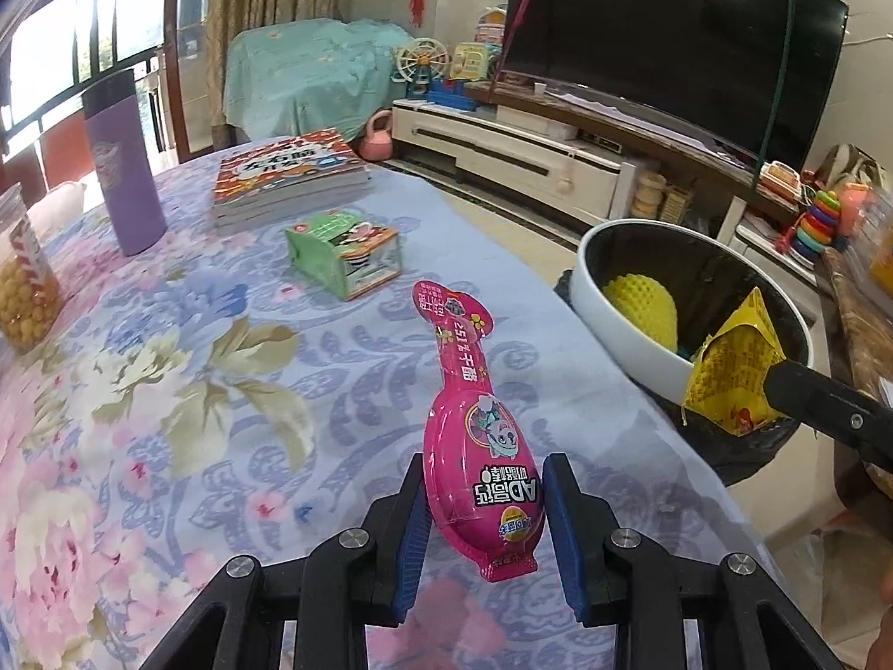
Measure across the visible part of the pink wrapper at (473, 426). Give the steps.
True span ≈ 2.7 cm
Edge pixels: (424, 441), (511, 416)
Span in pixels = √((511 - 424)² + (441 - 416)²) = 91 px
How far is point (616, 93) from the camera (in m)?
1.01
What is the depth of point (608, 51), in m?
0.94
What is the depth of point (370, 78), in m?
1.31
